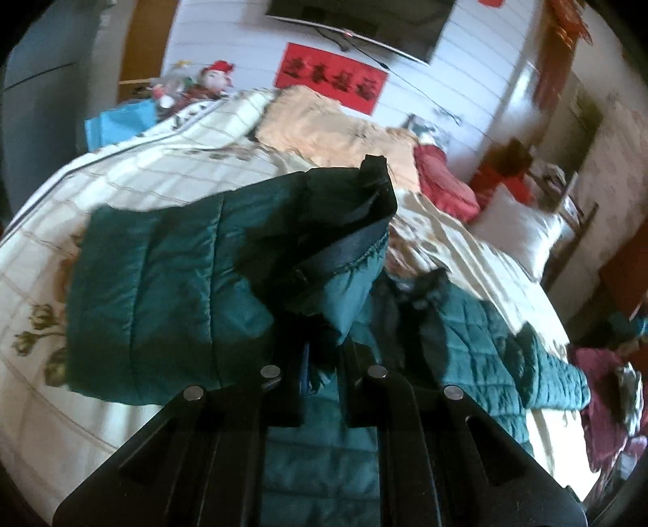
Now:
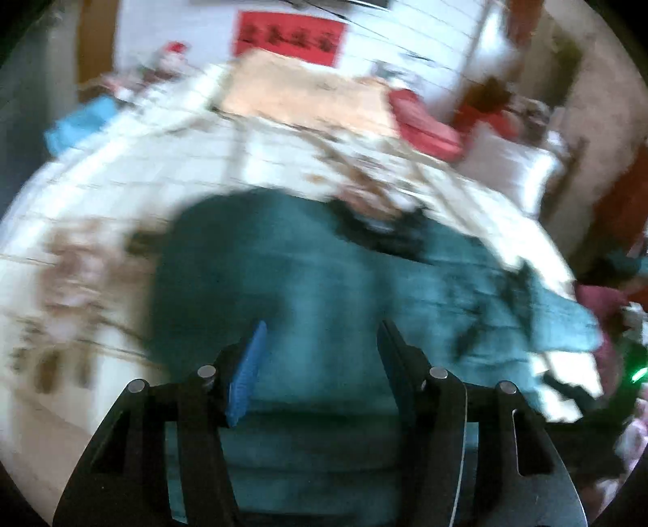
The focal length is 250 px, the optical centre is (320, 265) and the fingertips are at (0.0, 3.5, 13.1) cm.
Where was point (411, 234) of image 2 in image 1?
[431, 294]
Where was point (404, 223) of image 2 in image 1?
[426, 283]
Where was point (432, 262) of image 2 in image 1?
[447, 322]
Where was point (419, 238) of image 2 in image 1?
[438, 299]
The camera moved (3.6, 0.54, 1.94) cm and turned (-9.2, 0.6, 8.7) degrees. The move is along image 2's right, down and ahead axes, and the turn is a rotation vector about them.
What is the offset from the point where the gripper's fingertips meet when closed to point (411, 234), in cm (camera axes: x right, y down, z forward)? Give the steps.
Same point in image 1: (431, 294)
Lens distortion: too large to triangulate
Depth by eye ≈ 32.7 cm
Right of the camera ≈ 12.6 cm
Down from the camera ≈ -4.3 cm
From the fingertips = (right, down, depth) - fingertips = (12.6, -4.3, 32.7) - (0.0, 3.5, 13.1) = (12.6, -7.8, 19.6) cm
Between the fingers? no
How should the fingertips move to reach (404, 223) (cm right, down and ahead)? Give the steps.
Same point in image 1: (426, 283)
Lens distortion: too large to triangulate
Depth by eye ≈ 34.6 cm
Right of the camera ≈ 12.2 cm
Down from the camera ≈ -6.2 cm
From the fingertips = (right, down, depth) - fingertips = (12.2, -6.2, 34.6) - (0.0, 3.5, 13.1) = (12.2, -9.7, 21.5) cm
Between the fingers? no
